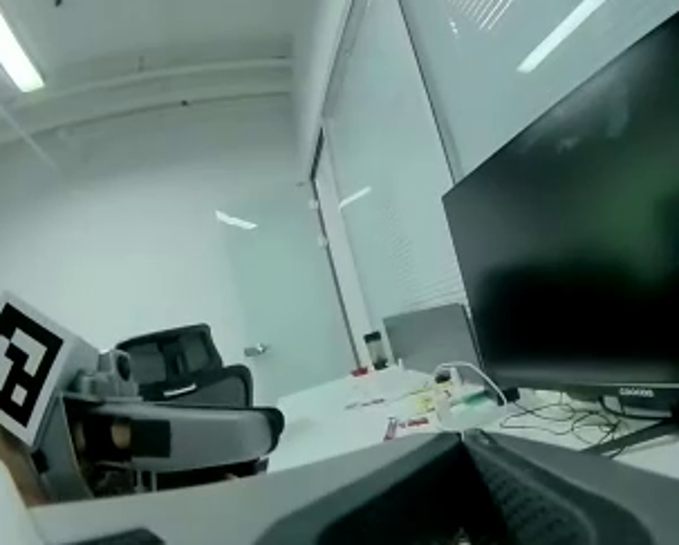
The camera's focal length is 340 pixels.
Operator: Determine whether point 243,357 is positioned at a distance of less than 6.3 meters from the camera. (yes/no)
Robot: yes
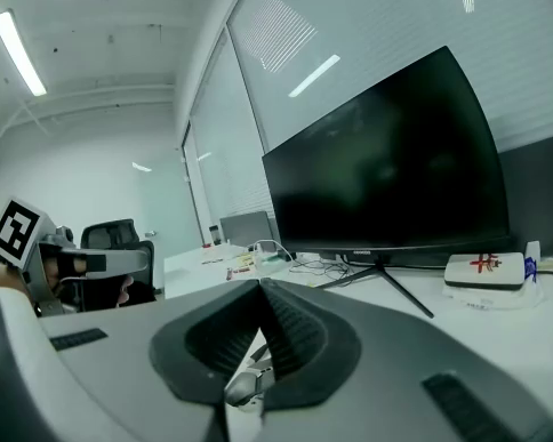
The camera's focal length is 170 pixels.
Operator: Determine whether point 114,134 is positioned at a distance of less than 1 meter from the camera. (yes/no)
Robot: no
